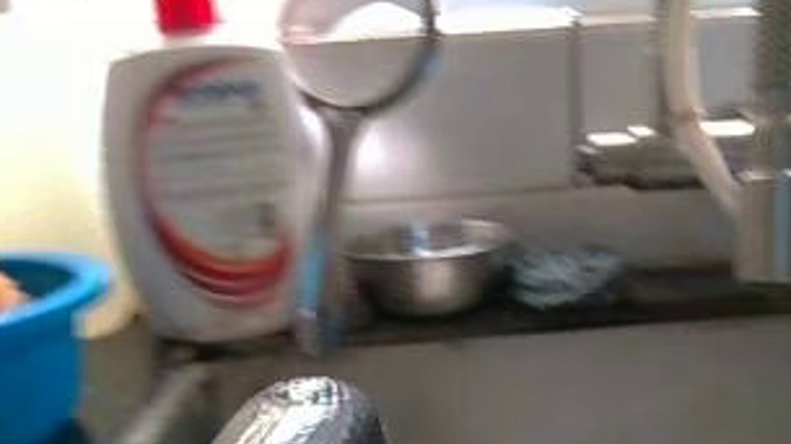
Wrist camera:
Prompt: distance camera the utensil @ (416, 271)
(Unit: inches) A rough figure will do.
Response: About 19 inches from the camera.

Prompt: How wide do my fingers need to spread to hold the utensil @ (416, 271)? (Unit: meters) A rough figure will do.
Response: My estimate is 0.07 meters.

